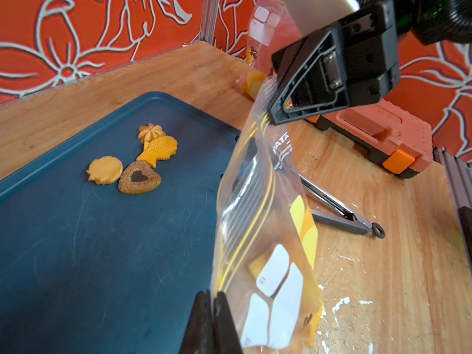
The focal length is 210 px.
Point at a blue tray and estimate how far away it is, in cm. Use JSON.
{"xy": [58, 276], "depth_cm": 20.0}
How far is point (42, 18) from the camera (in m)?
0.341
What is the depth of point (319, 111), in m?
0.178
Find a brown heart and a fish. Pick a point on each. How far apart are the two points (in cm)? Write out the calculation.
Brown heart: pixel (139, 180), depth ≈ 27.1 cm
Fish: pixel (160, 148), depth ≈ 30.9 cm
Gap across the image ≈ 4.7 cm
Depth gap = 30.9 − 27.1 = 3.8 cm
Straight-line distance = √(gap across the image² + depth gap²) = √(4.7² + 3.8²) = 6.0 cm
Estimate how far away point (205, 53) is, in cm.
60.0
